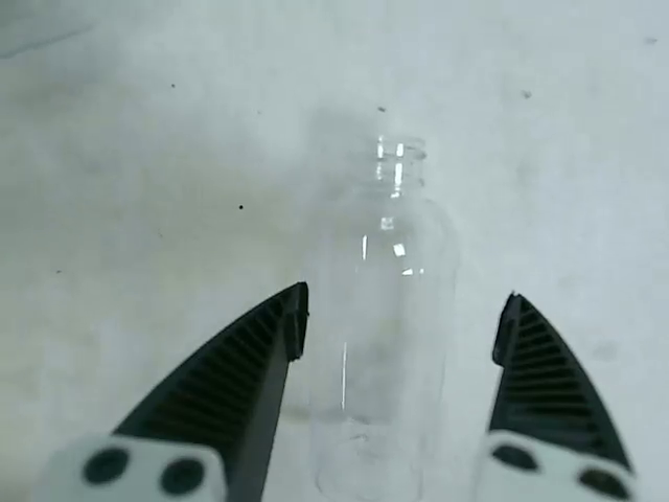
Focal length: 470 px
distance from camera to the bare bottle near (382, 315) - 162 mm
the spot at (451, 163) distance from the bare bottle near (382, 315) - 55 mm
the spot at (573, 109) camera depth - 145 mm
